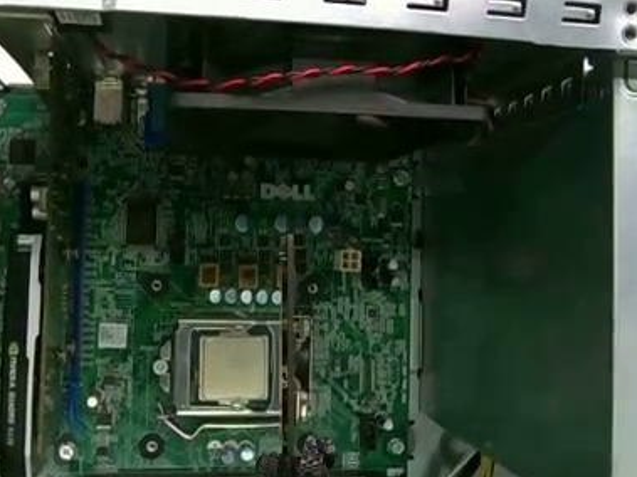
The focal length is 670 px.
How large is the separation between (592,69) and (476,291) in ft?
0.35

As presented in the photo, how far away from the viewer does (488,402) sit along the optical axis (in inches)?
10.85

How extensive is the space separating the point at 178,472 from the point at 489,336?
0.15 m

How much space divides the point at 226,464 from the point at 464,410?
11.3 cm

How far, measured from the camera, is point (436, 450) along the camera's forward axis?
13.66 inches

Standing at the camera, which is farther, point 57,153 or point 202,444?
point 202,444

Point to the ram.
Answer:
[289, 330]

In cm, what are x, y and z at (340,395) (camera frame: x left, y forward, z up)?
(-1.0, 32.8, -7.6)

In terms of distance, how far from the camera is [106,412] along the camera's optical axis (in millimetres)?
302

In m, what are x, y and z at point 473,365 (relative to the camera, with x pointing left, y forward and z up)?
(-0.065, 0.290, -0.053)

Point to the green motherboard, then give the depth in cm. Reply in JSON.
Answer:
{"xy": [221, 246], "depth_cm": 31.5}

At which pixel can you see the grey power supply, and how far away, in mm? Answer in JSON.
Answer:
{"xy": [557, 311], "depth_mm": 229}

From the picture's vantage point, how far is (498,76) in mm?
237

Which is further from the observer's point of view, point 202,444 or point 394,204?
point 394,204

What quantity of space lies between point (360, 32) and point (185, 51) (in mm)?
48

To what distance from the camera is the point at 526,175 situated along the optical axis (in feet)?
0.82

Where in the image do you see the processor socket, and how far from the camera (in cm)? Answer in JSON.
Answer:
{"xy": [227, 366], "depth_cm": 31.0}

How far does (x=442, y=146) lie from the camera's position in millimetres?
321

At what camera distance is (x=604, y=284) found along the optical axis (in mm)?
205

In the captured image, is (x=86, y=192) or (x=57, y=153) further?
(x=86, y=192)

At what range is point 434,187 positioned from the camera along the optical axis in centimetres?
33.3
